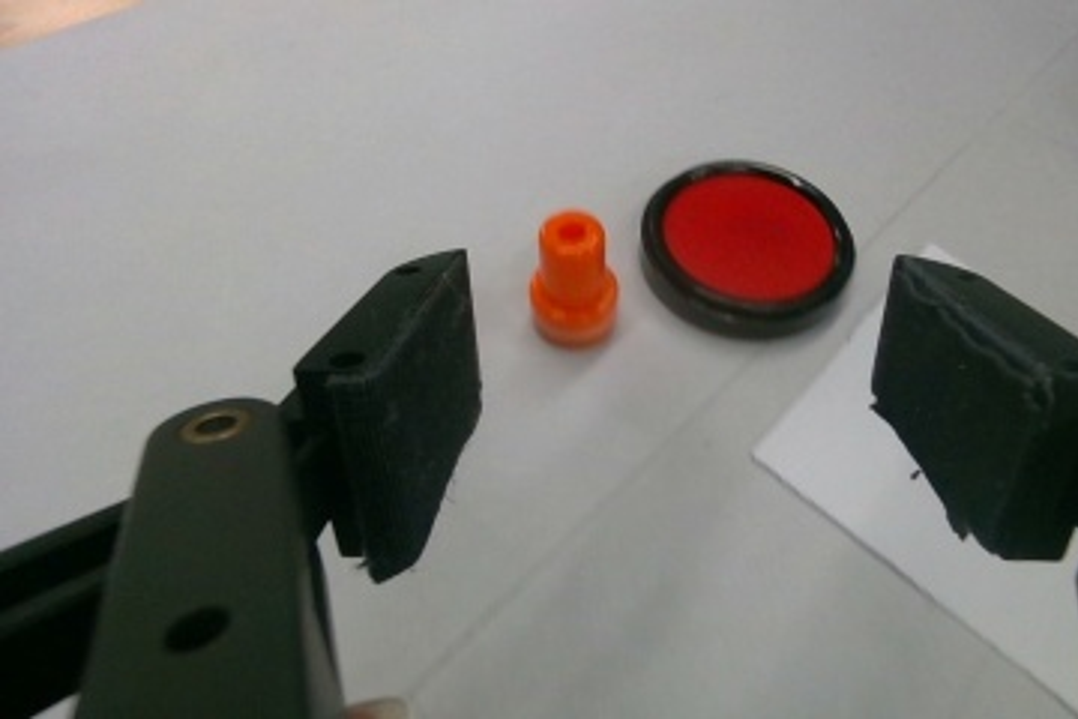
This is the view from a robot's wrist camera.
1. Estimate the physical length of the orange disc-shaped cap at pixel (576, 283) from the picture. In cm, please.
It's 3.6 centimeters long.
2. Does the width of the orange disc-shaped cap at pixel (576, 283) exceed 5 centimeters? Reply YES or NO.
NO.
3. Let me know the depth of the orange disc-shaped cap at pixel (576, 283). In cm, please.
I'd say 17.9 centimeters.
